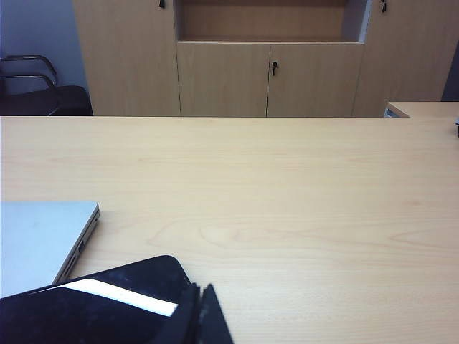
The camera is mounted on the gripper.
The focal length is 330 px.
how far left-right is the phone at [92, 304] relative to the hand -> Left 99 mm
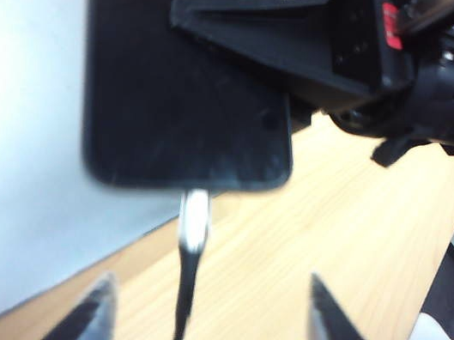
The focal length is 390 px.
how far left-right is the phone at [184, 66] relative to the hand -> Left 14 mm
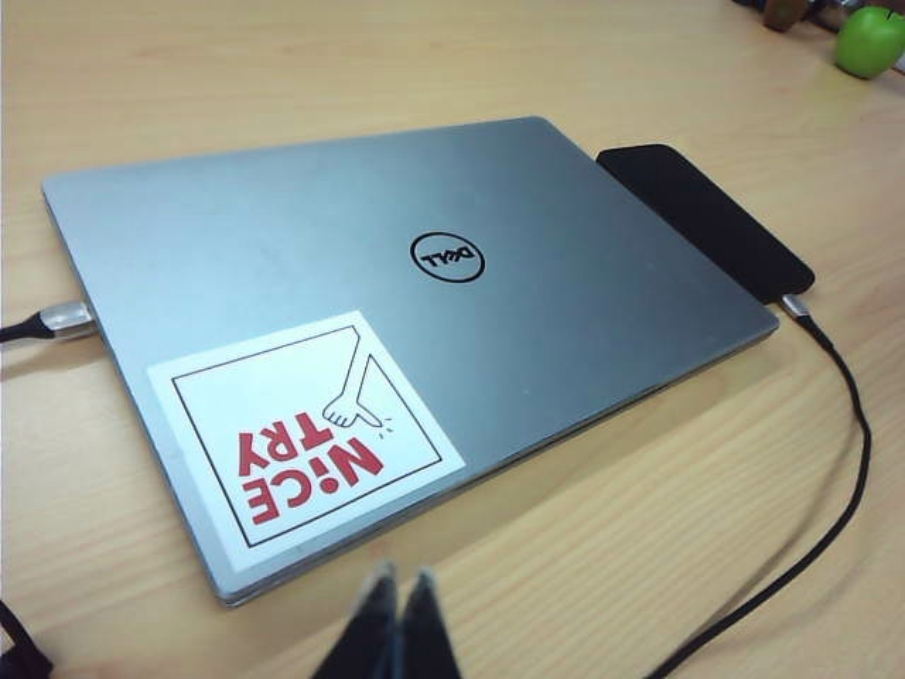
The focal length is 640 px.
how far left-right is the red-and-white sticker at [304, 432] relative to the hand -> Left 52 mm
